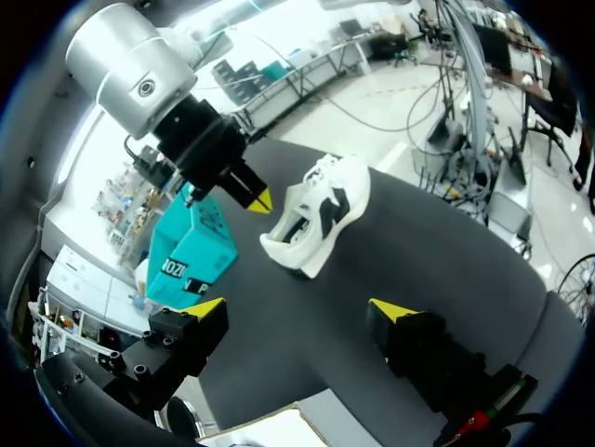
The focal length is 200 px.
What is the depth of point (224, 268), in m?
0.519
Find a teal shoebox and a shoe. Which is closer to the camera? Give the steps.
Teal shoebox: pixel (192, 250), depth ≈ 43.7 cm
Shoe: pixel (331, 197), depth ≈ 35.1 cm
Depths: 35.1 < 43.7
Closer to the camera: shoe
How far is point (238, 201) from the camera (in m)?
0.250
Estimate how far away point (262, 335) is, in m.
0.353
